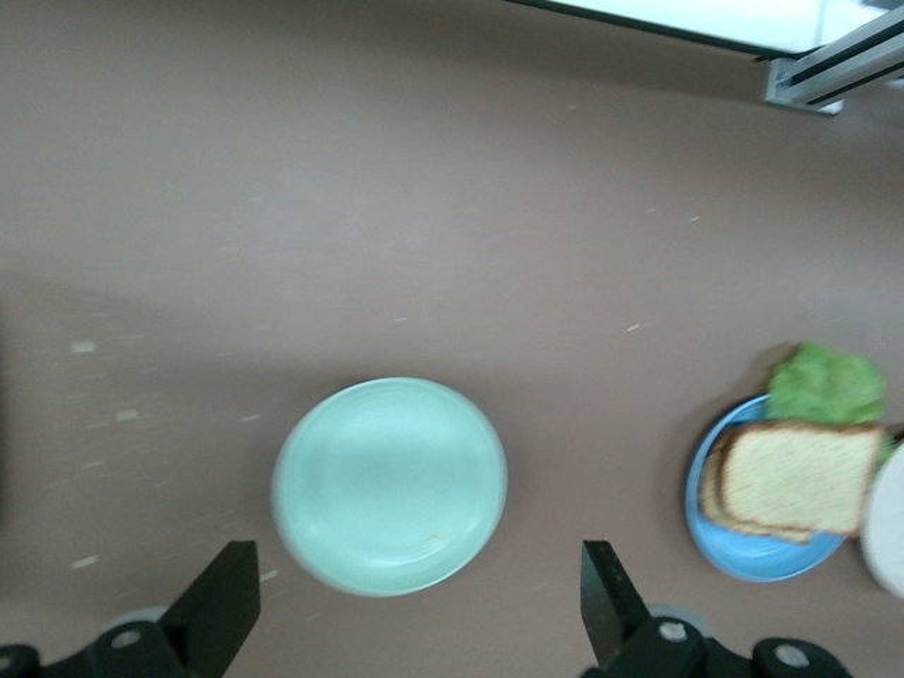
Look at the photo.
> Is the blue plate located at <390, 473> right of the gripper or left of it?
left
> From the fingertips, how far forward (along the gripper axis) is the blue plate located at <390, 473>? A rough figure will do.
~33 cm
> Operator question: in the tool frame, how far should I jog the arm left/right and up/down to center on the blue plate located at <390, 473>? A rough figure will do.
left: 5 cm, down: 8 cm
